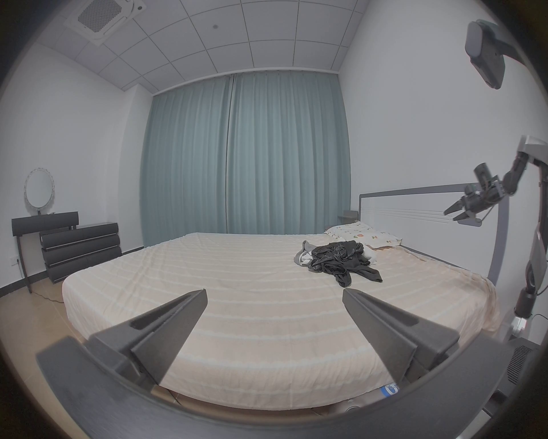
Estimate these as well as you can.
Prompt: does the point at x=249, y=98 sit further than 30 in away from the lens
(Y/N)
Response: Y

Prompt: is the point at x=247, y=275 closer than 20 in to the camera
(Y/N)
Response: N

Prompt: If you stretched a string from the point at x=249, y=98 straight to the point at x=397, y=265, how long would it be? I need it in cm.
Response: About 256.1 cm

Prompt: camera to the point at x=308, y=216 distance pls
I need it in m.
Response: About 1.943 m

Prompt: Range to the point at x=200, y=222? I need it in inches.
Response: About 79.1 in

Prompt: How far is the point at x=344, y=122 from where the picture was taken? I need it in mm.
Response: About 1789 mm

